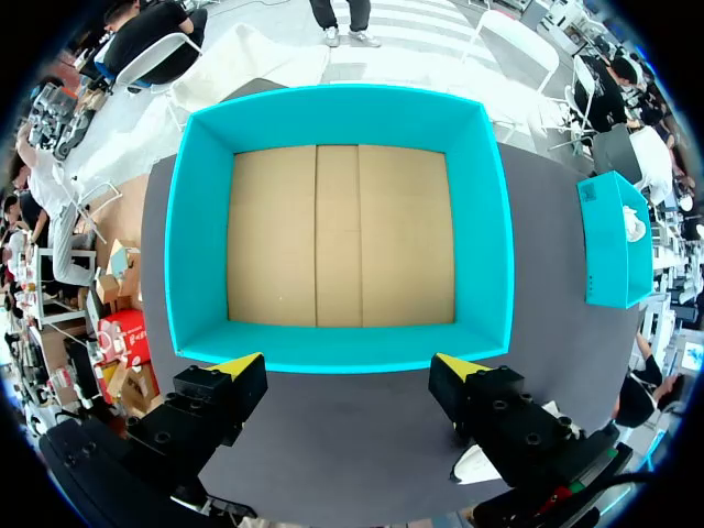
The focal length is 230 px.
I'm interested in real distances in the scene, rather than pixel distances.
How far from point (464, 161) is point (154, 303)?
0.592m

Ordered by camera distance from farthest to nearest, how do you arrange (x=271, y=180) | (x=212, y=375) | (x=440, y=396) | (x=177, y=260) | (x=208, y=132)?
(x=271, y=180)
(x=208, y=132)
(x=177, y=260)
(x=440, y=396)
(x=212, y=375)

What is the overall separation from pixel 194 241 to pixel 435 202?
34.7 cm

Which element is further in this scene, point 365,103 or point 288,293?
point 288,293

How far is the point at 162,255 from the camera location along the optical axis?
336 mm

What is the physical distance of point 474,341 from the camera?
23.5 centimetres

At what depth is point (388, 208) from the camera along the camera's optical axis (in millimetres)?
332

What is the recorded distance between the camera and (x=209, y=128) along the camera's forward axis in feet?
0.768

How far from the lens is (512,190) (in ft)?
1.115

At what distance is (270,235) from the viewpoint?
33.1 cm

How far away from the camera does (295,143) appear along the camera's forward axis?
0.321 meters

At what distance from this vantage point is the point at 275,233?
1.086 ft

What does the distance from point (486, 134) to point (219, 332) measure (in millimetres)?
418

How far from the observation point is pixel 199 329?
0.814ft

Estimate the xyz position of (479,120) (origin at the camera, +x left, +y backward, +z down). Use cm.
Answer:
(-15.8, -20.9, -18.3)

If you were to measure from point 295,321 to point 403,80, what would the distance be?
0.506 metres

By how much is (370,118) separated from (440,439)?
0.560 meters

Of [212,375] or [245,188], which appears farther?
[245,188]

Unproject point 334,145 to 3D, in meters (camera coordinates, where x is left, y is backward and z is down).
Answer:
(0.024, -0.330, -0.195)

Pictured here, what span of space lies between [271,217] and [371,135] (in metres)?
0.194

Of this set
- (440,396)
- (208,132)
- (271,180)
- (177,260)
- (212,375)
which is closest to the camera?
(212,375)

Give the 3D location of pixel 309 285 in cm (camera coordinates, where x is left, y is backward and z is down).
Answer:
(5.8, -33.1, 2.3)

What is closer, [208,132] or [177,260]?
[177,260]
